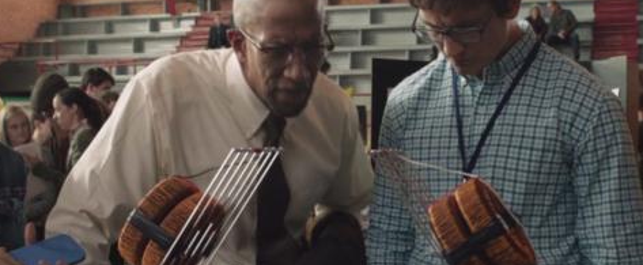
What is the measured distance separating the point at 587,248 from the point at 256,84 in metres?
0.63

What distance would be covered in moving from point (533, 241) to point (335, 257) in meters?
0.34

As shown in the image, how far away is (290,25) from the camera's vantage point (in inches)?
58.2

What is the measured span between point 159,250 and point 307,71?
56 centimetres

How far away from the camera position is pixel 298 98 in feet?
5.04

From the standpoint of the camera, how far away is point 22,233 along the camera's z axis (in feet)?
6.03

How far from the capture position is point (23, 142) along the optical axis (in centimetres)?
543

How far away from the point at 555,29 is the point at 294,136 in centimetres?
1051

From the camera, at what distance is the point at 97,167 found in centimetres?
161

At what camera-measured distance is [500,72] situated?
1.56 meters

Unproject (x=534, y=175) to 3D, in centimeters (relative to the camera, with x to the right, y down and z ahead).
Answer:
(35, 7, 148)

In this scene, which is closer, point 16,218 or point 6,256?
point 6,256

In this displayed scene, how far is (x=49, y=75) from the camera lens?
5186mm

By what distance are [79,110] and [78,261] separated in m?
3.44

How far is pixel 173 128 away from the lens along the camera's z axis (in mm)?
1694

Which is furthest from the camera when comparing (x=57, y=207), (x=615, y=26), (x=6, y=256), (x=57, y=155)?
(x=615, y=26)

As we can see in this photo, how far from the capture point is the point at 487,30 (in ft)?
4.87

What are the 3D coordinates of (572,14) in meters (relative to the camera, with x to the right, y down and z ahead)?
(3.44, -1.62, 12.41)

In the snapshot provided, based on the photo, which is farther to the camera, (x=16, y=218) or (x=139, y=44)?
(x=139, y=44)

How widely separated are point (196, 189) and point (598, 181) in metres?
0.69

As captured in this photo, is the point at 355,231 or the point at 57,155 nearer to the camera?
the point at 355,231

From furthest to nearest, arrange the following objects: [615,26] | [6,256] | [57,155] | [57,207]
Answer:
[615,26], [57,155], [57,207], [6,256]

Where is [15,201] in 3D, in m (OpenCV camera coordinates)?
(-0.58, 0.13, 1.80)
